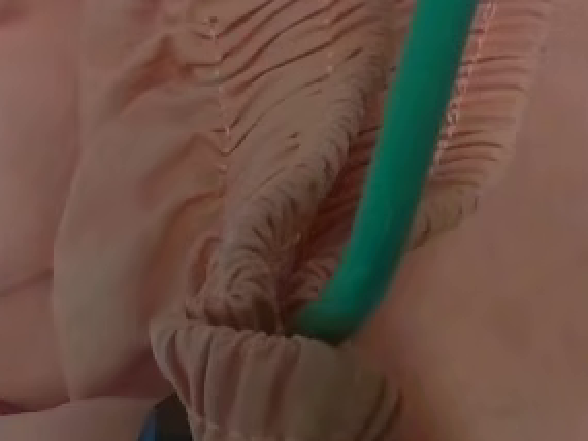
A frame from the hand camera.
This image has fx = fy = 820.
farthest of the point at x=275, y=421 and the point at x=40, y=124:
the point at x=40, y=124
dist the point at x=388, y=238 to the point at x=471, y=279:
2.5 centimetres
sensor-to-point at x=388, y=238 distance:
8.2 centimetres
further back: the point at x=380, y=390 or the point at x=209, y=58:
the point at x=209, y=58
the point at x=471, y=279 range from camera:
10.3 centimetres
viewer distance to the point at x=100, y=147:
9.9 centimetres
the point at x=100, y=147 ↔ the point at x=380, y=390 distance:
4.9 centimetres
